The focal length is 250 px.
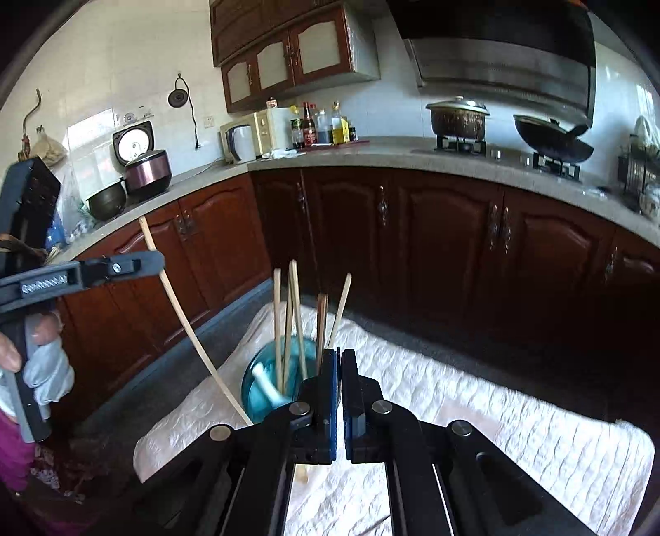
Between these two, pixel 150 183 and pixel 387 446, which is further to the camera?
pixel 150 183

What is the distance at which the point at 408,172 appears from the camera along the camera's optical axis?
74.1 cm

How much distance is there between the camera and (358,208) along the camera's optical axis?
94.2 cm

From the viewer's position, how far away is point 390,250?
0.958 metres

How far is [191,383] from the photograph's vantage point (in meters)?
1.047

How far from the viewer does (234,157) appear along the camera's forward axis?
119.8 centimetres

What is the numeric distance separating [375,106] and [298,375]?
142.1 cm

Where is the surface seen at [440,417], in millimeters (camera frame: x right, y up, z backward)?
(152, -174, -303)

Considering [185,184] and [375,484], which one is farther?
[185,184]

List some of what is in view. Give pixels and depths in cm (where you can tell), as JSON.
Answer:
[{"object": "wok", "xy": [553, 140]}, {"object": "pot", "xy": [458, 118], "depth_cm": 64.7}, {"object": "white spoon", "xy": [266, 382], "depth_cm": 27.9}, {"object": "white quilted cloth", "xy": [495, 433], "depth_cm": 25.5}]

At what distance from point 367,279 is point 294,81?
1.140m

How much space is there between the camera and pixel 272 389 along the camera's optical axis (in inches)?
11.44

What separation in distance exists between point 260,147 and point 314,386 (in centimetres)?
152.2

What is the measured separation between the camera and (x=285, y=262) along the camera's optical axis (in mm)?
1420

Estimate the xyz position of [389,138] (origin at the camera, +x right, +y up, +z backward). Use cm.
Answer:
(31.2, 84.2, -117.7)

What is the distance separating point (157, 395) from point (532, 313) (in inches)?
65.53

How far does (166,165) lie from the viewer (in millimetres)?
910

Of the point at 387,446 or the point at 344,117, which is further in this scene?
the point at 344,117
